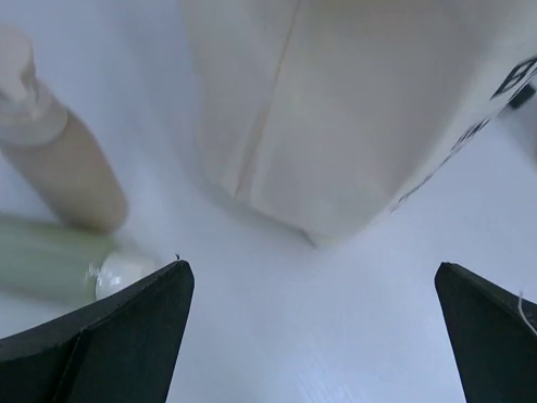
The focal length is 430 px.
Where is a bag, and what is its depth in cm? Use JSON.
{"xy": [326, 128], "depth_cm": 26.9}
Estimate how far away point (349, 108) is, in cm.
24.7
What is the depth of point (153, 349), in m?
0.114
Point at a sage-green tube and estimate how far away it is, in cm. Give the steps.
Position in the image: (38, 257)
Edge pixels: (50, 299), (65, 228)
Size in pixels = √((65 - 50)² + (299 - 228)²) = 73 px
Physical size ≈ 5.9 cm
Distance = focal length × physical size / size in pixels = 430 × 5.9 / 73 = 34.8 cm
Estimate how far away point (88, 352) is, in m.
0.082
